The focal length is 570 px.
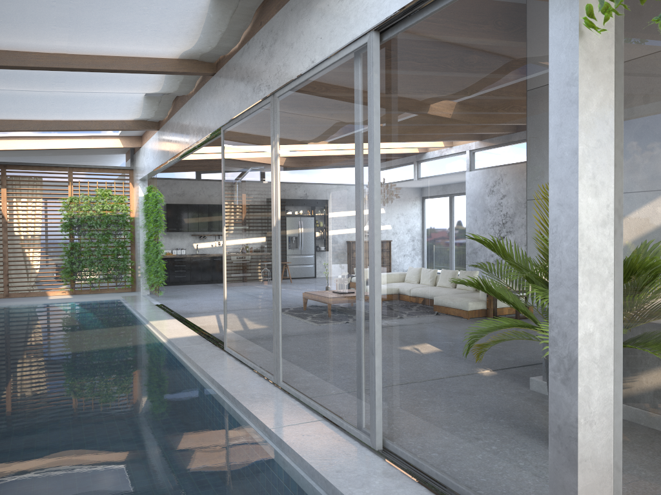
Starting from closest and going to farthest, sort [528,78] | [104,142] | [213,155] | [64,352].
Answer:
[528,78], [64,352], [104,142], [213,155]

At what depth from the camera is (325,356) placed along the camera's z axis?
442 centimetres

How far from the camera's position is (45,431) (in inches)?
172

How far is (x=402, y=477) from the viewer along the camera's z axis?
335 centimetres

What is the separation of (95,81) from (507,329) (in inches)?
265

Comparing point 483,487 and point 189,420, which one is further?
point 189,420

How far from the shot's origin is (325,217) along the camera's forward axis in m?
4.38

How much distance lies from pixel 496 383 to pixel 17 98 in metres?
8.48

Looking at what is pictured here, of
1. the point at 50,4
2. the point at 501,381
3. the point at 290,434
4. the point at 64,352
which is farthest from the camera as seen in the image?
the point at 64,352

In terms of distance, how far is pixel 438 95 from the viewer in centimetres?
321

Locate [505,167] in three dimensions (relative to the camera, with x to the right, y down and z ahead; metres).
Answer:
(0.84, -0.39, 2.75)

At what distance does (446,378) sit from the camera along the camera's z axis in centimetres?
320

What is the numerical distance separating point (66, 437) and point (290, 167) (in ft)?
9.04

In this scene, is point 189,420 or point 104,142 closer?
point 189,420

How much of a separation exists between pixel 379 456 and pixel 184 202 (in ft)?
45.9

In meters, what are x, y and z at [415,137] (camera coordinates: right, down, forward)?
(0.51, -0.66, 3.42)

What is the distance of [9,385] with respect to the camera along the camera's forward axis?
5700 mm

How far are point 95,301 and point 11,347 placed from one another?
5194mm

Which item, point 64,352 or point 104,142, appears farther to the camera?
point 104,142

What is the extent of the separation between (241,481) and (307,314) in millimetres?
1566

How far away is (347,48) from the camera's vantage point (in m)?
3.98

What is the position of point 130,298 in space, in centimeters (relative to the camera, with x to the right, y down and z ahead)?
(-454, 115, 1297)

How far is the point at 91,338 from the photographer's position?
830cm
